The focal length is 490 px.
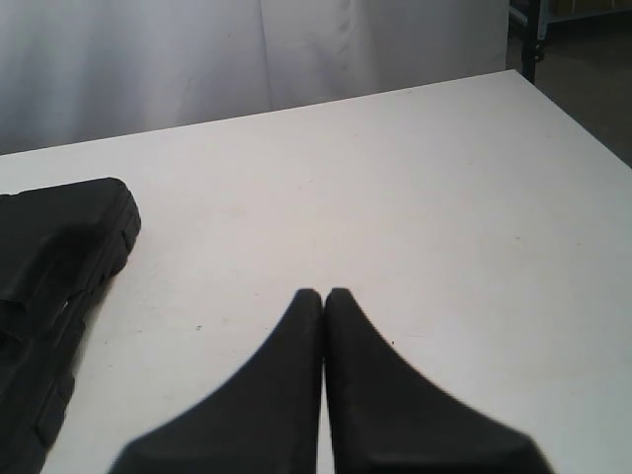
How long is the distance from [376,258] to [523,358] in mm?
135

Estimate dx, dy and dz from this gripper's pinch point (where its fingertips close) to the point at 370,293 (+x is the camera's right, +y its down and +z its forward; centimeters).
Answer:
(4.1, 2.5, 25.2)

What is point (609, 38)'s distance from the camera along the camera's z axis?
2514mm

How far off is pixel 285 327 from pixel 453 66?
0.801 m

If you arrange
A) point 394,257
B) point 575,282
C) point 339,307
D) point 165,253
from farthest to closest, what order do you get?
point 165,253 → point 394,257 → point 575,282 → point 339,307

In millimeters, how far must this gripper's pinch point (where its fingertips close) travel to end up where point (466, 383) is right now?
213

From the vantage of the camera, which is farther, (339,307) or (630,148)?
(630,148)

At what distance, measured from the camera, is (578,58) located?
7.709 ft

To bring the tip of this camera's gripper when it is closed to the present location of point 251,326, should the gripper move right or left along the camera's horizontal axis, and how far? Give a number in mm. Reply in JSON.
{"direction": "left", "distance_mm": 49}

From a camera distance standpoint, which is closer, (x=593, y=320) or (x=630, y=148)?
(x=593, y=320)

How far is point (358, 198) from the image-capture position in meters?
0.476

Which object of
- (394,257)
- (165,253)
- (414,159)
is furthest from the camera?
(414,159)

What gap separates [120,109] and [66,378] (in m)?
0.611

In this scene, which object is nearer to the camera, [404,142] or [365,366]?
[365,366]

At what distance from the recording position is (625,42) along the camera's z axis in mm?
2426

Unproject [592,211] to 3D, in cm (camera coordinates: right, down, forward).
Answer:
(23.3, -0.4, 41.3)

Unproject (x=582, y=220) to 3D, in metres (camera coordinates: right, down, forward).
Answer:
(0.221, 0.003, 0.406)

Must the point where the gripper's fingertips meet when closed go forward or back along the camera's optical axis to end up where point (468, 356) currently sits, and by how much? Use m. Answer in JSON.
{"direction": "forward", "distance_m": 0.195}

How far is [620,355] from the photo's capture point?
0.301m

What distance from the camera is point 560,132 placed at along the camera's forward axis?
0.524m

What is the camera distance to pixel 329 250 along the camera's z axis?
0.420 m

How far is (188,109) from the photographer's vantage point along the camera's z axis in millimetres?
830

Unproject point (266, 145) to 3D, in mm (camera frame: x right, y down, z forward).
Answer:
(-60, -87, 598)

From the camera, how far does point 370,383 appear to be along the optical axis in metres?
0.073

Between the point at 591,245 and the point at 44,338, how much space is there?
1.306 ft

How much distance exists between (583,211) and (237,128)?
1.378 feet
